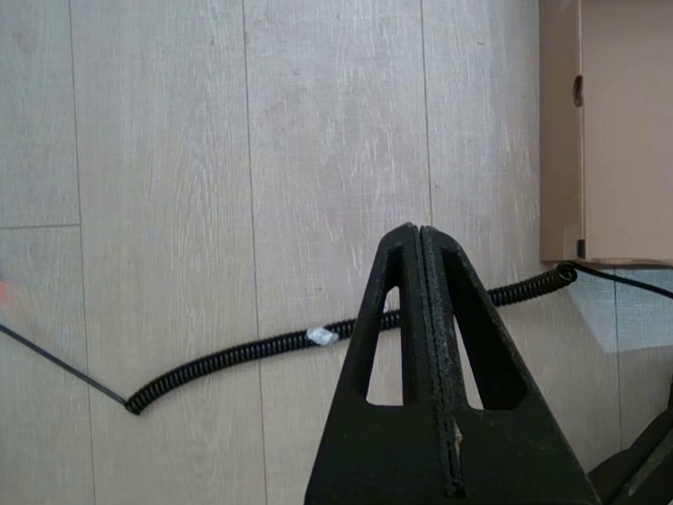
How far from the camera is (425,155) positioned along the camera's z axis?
24.14 inches

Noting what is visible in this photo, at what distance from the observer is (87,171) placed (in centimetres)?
66.2

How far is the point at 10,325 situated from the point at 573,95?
698mm

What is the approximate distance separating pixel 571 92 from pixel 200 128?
16.10 inches

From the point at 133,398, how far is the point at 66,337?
0.374ft

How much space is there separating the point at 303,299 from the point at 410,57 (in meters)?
0.305

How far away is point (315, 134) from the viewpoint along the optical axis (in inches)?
24.69

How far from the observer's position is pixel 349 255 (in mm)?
629

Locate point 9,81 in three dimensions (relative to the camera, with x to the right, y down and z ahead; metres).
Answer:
(-0.390, -0.205, 0.665)

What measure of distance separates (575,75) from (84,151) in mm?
553

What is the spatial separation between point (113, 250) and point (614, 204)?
1.932ft

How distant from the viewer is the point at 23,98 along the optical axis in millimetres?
665

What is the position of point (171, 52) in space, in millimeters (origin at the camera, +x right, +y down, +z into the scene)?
(-192, -233, 642)

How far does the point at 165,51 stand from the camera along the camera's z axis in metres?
0.643

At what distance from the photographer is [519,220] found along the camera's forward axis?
60.3 centimetres

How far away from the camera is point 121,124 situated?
2.144 feet

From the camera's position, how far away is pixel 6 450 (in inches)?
27.12

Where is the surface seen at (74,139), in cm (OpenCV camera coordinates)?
(-31.3, -13.5, 66.1)
